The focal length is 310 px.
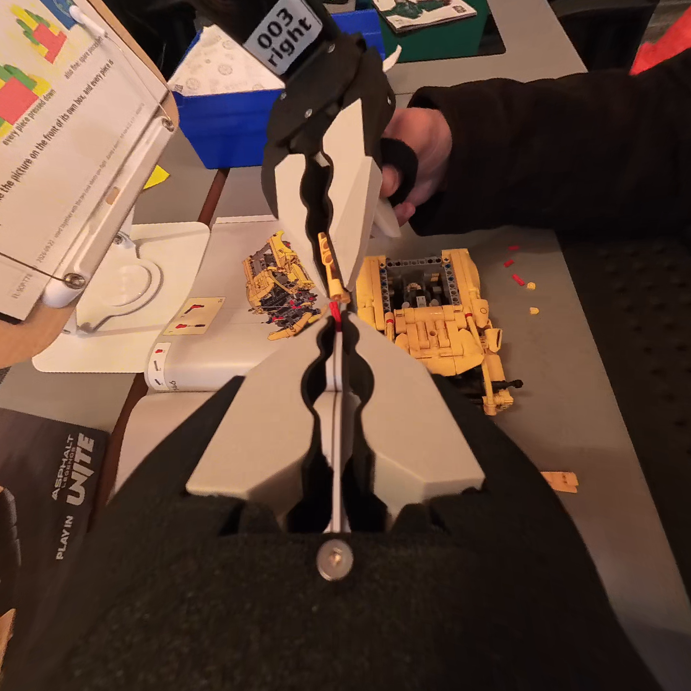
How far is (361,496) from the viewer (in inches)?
9.89

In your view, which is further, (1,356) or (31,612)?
(31,612)

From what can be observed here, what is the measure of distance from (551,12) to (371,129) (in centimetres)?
84.3

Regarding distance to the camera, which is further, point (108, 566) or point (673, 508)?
point (673, 508)

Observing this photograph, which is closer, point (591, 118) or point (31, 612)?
point (31, 612)

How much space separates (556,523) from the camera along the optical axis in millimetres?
59

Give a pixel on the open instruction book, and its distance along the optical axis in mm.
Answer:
[249, 296], 356 mm

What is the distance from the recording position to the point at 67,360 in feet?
1.119

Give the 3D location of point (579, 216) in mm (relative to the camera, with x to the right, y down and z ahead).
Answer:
(221, -123, 294)

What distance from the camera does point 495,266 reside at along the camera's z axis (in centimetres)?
35.3

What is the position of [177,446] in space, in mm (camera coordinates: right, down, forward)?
(-40, 24, 72)

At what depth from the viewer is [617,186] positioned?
0.270 metres

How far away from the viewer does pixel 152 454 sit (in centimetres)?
7.0

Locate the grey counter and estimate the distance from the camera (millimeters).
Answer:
[595,435], 265 millimeters

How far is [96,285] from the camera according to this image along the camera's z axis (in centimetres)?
38.2

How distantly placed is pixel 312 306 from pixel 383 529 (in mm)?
216

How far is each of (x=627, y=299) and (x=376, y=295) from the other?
0.784 ft

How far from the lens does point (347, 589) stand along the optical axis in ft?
0.152

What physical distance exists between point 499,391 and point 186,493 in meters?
0.248
